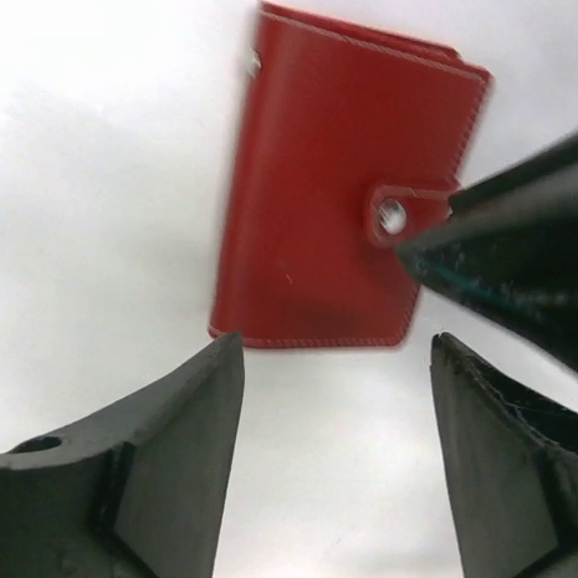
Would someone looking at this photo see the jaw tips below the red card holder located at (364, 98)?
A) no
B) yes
B
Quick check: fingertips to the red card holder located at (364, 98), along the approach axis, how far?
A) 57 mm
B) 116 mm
A
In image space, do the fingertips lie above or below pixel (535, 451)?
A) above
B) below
A
